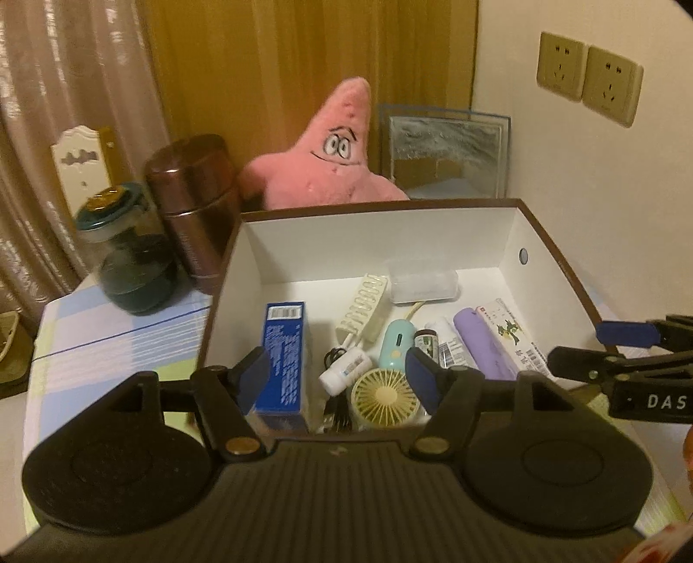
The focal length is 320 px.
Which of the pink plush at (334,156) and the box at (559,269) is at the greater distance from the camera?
The pink plush.
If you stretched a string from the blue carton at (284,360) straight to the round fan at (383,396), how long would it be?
3.8 inches.
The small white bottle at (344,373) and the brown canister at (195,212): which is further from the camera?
The brown canister.
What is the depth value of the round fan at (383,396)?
10.9 inches.
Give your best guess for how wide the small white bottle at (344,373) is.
1.0 inches.
